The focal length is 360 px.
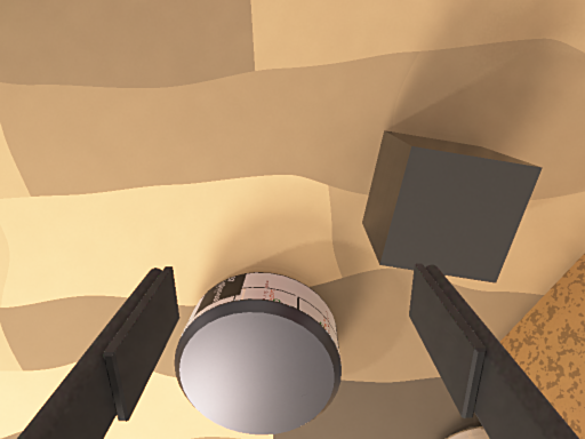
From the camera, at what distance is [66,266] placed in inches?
7.97

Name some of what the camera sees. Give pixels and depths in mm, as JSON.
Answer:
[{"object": "cube", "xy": [446, 205], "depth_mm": 134}, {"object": "can", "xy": [259, 354], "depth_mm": 176}]

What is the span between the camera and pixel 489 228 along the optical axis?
0.449 ft

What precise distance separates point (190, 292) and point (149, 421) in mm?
106

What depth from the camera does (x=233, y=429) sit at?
7.60 inches

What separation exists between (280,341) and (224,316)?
0.096ft

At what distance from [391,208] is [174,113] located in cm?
10.9

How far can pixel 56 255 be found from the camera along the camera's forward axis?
20.0 cm

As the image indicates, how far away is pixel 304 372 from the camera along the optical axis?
17.8cm

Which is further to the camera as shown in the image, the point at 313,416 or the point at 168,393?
the point at 168,393

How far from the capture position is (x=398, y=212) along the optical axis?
5.35 inches

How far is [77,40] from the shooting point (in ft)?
0.53

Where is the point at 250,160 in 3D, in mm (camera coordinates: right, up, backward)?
(-20, 29, -179)

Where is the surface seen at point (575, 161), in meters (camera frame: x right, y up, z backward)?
(0.135, 0.028, -0.174)

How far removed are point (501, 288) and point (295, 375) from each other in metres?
0.12

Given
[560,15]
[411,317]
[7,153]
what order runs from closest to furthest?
[411,317], [560,15], [7,153]

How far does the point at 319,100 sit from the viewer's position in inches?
6.61

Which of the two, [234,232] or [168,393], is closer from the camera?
[234,232]
